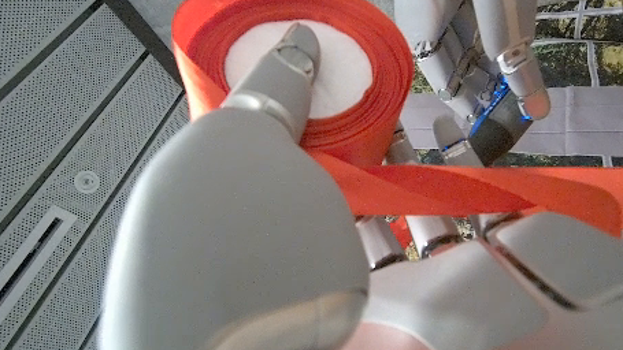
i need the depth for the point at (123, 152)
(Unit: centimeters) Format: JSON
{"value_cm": 128.6}
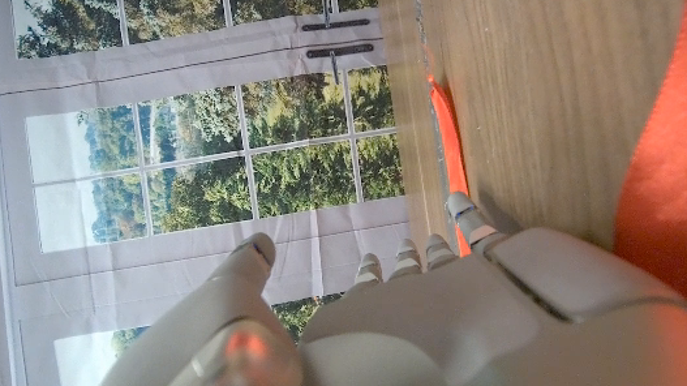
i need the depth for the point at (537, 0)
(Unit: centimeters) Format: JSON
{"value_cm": 11.6}
